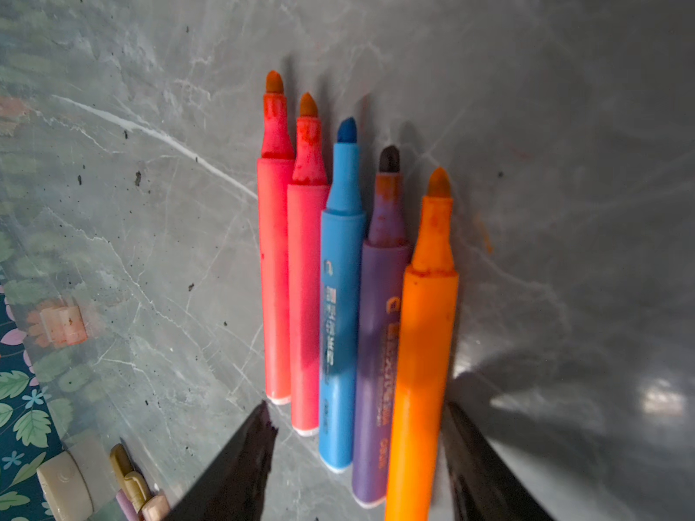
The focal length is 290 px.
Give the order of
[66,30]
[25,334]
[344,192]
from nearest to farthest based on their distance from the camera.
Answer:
1. [344,192]
2. [66,30]
3. [25,334]

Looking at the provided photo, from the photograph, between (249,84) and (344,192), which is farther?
(249,84)

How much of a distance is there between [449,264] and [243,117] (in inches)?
3.93

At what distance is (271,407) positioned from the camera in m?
0.16

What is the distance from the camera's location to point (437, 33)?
75mm

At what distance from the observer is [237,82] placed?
0.386 ft

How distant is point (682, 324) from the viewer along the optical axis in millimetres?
63

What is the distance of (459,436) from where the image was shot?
79 millimetres

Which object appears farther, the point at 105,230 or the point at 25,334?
the point at 25,334

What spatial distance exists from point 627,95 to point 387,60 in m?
0.06

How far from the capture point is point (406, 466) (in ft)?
0.32

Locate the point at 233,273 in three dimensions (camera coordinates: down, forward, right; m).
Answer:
(0.006, 0.150, -0.058)

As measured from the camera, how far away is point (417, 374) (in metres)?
0.09

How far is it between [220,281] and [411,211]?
0.370ft

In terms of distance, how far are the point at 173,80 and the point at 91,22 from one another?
86mm

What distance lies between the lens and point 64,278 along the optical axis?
12.49 inches

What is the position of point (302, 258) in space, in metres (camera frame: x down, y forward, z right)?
(-0.001, 0.101, -0.015)

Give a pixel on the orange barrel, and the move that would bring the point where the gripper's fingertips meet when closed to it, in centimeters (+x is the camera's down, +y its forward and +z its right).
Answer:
(423, 360), offset (-2.1, -1.1, 2.1)
